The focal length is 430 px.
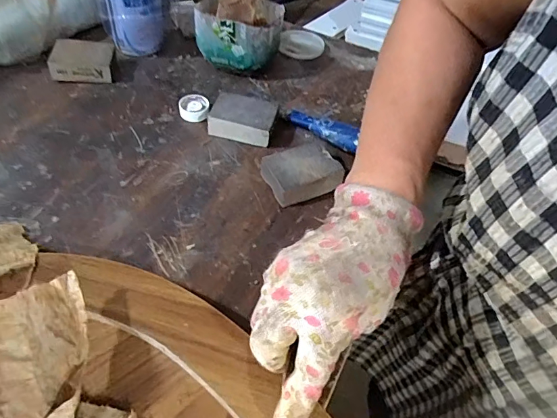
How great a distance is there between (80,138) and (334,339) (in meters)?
0.35

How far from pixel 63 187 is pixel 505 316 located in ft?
1.26

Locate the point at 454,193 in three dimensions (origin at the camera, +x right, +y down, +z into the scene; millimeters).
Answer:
(142, -13, 355)

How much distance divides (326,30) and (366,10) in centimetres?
21.2

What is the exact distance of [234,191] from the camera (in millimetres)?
422

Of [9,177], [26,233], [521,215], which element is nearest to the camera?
[521,215]

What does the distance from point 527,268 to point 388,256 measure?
7.6 cm

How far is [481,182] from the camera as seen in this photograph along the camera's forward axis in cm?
26.3

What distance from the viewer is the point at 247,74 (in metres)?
0.53

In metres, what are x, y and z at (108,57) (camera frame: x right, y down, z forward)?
(-0.205, -0.182, 0.510)

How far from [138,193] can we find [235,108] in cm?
14.0

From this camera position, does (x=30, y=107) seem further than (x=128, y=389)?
Yes

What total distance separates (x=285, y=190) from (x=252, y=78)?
20.3 cm

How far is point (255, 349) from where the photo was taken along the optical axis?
0.25 metres

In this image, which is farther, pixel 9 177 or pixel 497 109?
pixel 9 177

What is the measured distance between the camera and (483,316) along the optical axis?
366 mm

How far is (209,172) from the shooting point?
43.4cm

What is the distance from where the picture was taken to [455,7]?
32.1cm

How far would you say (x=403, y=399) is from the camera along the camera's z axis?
612 millimetres

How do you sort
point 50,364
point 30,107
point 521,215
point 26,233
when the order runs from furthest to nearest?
point 30,107 > point 26,233 > point 50,364 > point 521,215

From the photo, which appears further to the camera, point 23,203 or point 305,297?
point 23,203

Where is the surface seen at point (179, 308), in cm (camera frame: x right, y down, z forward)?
(-7.2, 7.2, 30.7)

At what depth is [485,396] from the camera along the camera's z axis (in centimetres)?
37.9
